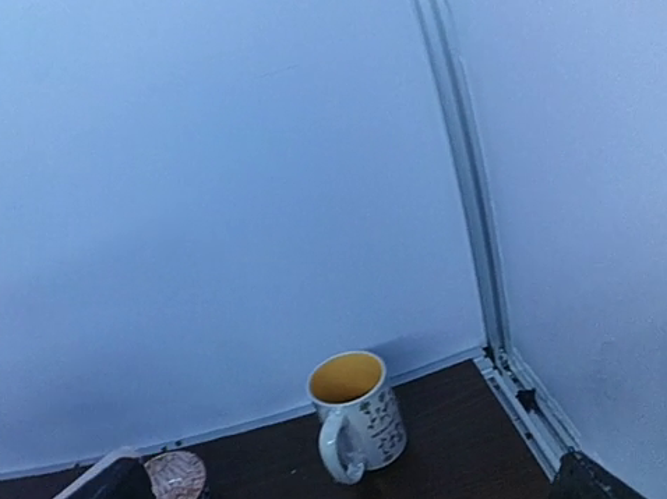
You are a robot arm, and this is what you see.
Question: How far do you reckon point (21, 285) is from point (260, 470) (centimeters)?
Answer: My estimate is 40.1 centimeters.

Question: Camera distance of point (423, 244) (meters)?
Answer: I'd say 0.595 meters.

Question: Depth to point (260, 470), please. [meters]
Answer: Estimated at 0.552 meters.

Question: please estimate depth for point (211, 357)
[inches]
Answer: Its depth is about 24.4 inches.

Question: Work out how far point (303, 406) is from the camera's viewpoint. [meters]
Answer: Depth: 0.655 meters.

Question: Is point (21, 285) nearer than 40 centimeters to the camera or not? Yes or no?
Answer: no

